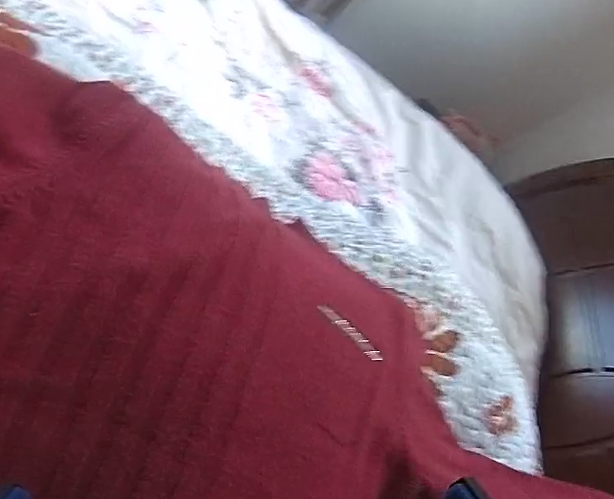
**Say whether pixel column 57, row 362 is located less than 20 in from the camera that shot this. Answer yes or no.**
yes

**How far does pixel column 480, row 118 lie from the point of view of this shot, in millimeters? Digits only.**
2083

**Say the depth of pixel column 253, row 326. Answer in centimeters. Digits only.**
35.3

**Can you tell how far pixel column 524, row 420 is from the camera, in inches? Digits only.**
26.8

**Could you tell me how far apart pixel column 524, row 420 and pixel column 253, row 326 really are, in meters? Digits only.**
0.528

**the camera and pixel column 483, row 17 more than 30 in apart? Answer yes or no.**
yes

